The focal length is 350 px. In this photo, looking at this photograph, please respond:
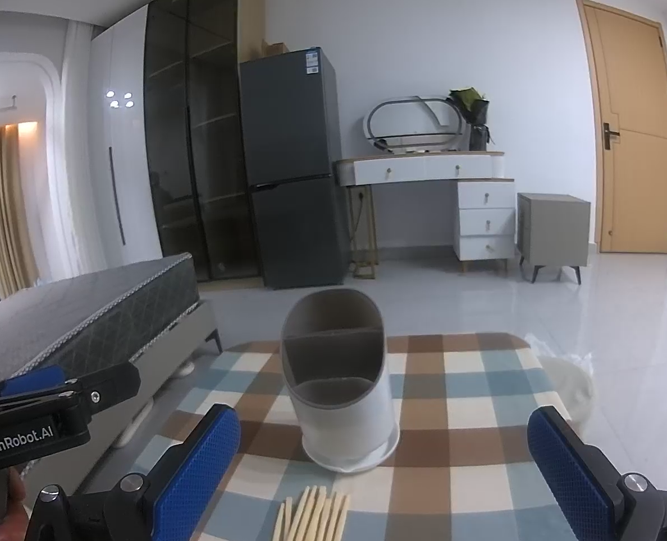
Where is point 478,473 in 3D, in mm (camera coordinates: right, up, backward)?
(147, -213, -295)

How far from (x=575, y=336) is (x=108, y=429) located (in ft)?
5.305

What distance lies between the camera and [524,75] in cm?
185.7

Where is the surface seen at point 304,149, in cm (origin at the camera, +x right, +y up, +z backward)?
(-17.1, 66.0, -180.7)

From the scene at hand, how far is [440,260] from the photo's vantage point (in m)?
2.258

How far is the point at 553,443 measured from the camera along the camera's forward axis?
3.06 inches

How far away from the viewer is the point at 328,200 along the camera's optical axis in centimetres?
188.0

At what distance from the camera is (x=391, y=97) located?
2102 mm

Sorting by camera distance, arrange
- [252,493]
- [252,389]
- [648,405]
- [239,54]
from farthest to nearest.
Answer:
[239,54], [648,405], [252,389], [252,493]

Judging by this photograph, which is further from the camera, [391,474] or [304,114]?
[304,114]

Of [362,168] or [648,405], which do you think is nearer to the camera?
[648,405]

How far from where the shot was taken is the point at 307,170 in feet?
6.039

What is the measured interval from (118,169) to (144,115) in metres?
0.453

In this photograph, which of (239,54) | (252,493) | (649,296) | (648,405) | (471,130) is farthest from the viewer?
(471,130)

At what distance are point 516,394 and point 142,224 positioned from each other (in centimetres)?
255.1

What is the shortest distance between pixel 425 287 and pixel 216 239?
1352 millimetres

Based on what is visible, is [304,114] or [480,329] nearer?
[480,329]

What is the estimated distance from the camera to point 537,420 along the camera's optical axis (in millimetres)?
91

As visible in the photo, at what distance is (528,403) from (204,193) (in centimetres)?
215.3

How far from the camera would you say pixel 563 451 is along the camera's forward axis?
0.233 ft

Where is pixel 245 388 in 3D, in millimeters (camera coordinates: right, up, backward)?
(-147, -186, -526)

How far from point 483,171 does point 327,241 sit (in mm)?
960

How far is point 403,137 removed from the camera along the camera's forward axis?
7.004 ft
